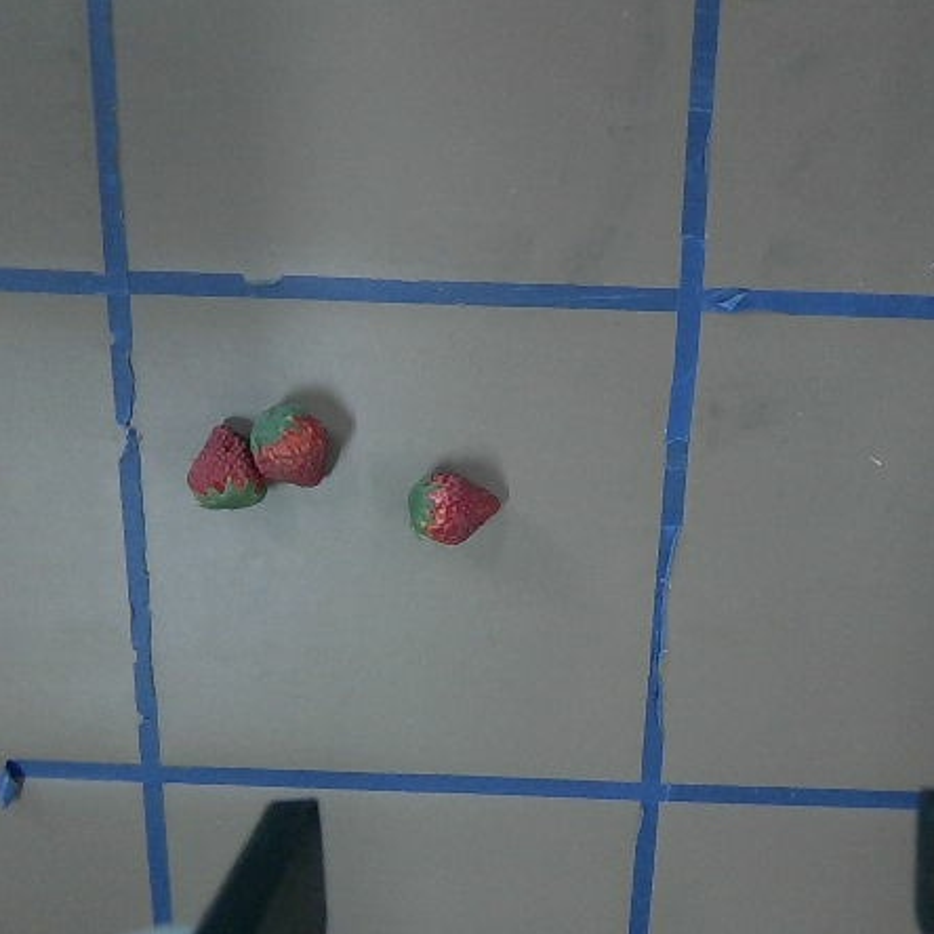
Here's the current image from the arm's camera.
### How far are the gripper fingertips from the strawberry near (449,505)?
257 mm

